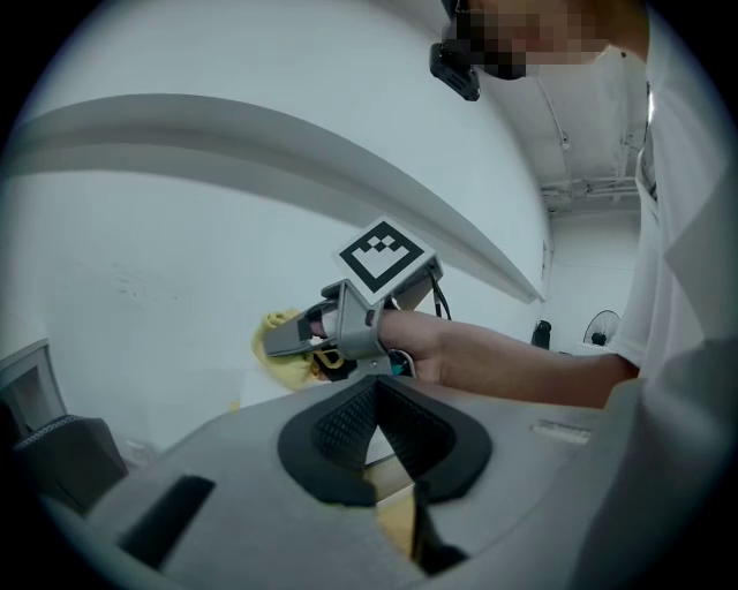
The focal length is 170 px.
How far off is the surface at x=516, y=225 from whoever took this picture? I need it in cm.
Its depth is about 99.1 cm.

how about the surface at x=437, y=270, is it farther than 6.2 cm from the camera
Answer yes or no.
Yes

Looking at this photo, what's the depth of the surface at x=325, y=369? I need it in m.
0.176 m or so.

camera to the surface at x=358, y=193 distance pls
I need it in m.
0.562 m, roughly.

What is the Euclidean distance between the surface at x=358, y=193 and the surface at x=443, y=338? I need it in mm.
It comes to 593 mm.

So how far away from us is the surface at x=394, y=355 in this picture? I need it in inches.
5.2 in from the camera.

